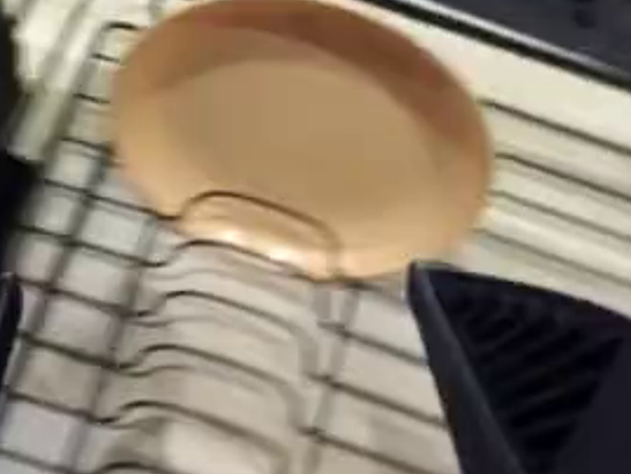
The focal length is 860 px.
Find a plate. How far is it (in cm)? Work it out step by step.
Pixel: (301, 132)
Edges: (115, 70), (487, 194)
Span in the image = sqrt((487 - 115)^2 + (194 - 70)^2) = 392 px
Real span ≈ 17.4 cm
Distance from the camera = focal length * real span / span in the image = 860 * 17.4 / 392 = 38.2 cm
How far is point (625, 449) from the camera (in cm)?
12.7
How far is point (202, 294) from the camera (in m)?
0.450
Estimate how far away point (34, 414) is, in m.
0.417
